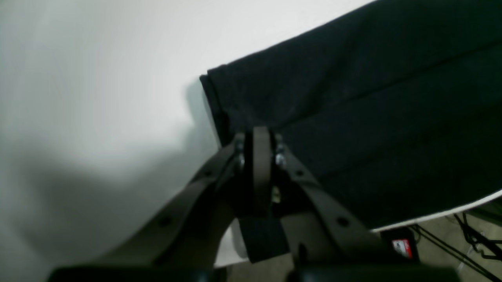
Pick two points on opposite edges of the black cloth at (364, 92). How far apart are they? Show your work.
Physical size ~ 18.4 cm
Opposite edges: (344, 15), (398, 221)
Size in the image = sqrt((398 - 344)**2 + (221 - 15)**2) = 213 px
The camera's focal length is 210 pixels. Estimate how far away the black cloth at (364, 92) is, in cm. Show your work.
Distance = focal length * physical size / size in the image = 210 * 18.4 / 213 = 18.1 cm
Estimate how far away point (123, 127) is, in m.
0.222
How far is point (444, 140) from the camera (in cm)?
17.5
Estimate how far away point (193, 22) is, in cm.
21.1
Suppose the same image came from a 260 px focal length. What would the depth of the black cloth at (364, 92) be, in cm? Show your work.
Distance = focal length * physical size / size in the image = 260 * 18.4 / 213 = 22.5 cm
